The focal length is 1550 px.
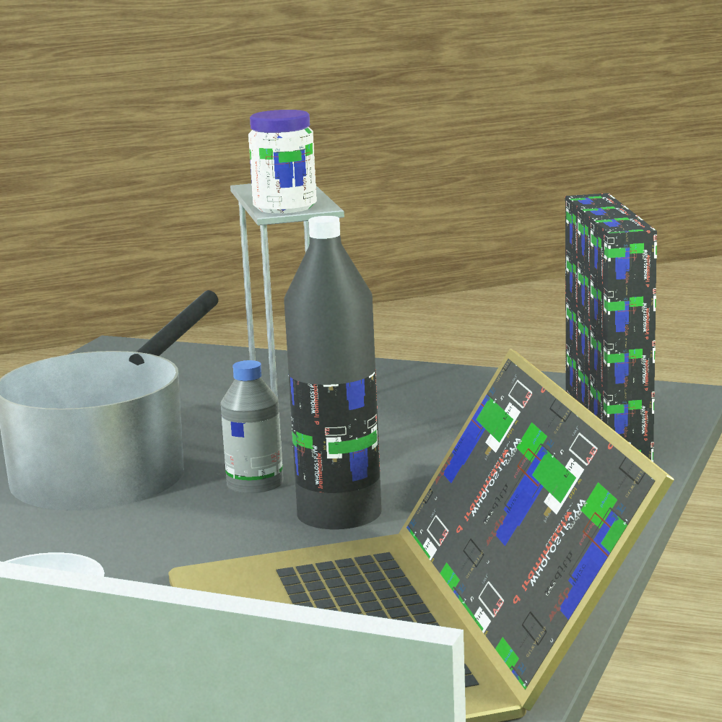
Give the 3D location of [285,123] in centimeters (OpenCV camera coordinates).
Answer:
(-7.9, -24.9, 162.6)

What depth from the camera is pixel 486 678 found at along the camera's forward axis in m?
1.247

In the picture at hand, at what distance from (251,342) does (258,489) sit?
250 mm

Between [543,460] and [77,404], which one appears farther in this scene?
[77,404]

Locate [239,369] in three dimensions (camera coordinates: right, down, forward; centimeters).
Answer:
(-12.9, 0.9, 164.2)

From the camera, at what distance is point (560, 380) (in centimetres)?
197.6

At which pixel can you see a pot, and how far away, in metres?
[98, 437], 1.618 metres

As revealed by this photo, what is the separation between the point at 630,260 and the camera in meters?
1.603

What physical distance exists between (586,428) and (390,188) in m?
3.805

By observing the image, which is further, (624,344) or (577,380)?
(577,380)

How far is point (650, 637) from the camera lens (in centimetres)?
289.1

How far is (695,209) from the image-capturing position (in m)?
5.463

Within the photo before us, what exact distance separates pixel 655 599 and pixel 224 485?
1.565 meters

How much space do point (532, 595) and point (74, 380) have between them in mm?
731

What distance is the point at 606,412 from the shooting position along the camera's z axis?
165.7cm

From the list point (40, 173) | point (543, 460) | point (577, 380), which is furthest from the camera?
point (40, 173)

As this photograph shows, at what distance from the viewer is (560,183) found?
5260mm

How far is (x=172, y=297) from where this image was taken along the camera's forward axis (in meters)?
4.918

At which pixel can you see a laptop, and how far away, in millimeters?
[486,541], 1366 millimeters
